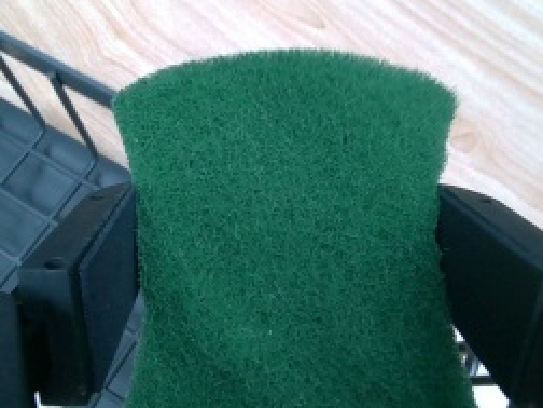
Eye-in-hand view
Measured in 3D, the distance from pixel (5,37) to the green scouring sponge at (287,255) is 11.7 cm.
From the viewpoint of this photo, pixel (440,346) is 8.6 cm away.
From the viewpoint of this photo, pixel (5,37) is 13.9 cm away.
